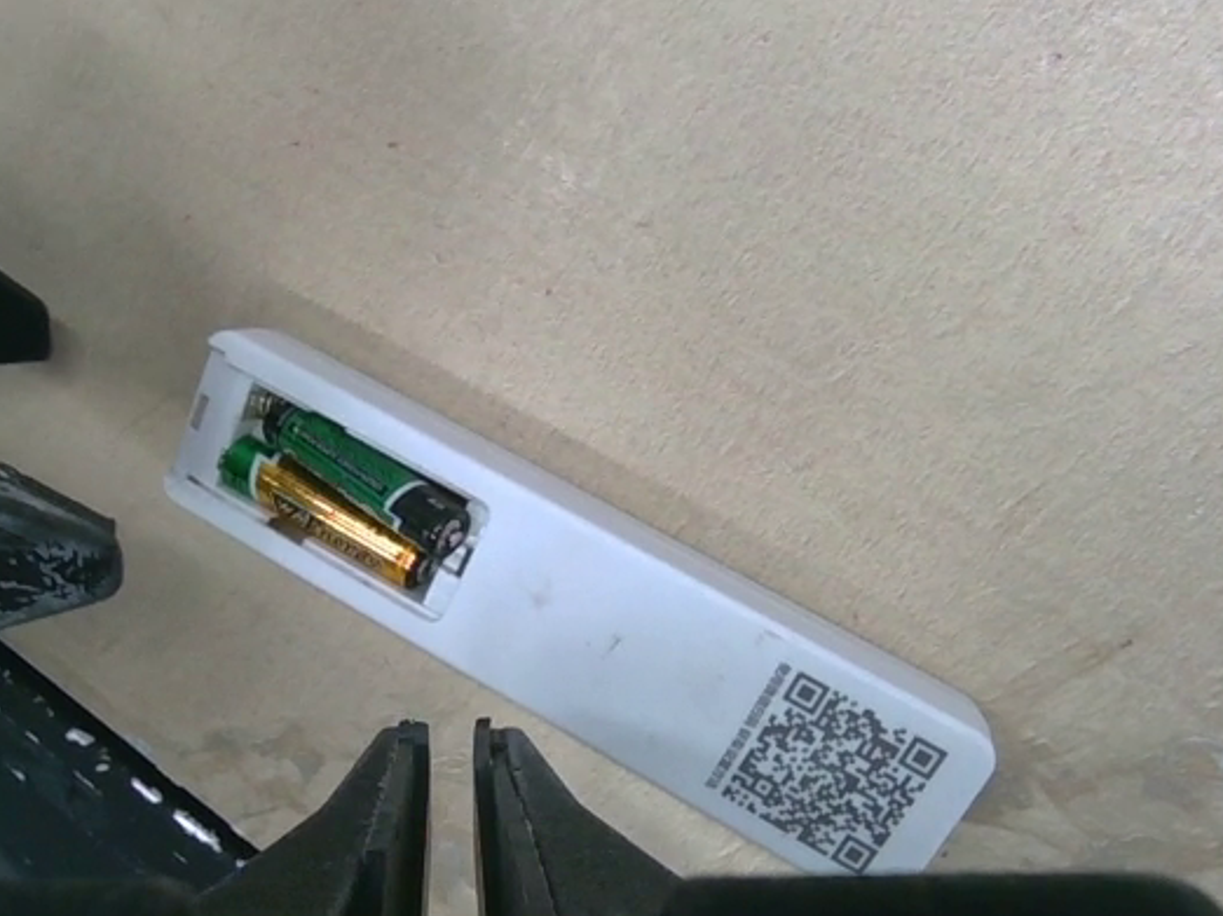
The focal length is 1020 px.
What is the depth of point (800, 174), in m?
0.17
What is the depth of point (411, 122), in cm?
18.5
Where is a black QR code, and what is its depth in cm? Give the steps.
Pixel: (830, 774)
Edges: (746, 724), (905, 814)
Span in pixels = √((905 - 746)² + (814 - 724)²) = 183 px
Real span ≈ 2.8 cm
Depth = focal length · real span / span in pixels = 1020 · 2.8 / 183 = 15.6 cm
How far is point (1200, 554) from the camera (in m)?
0.16
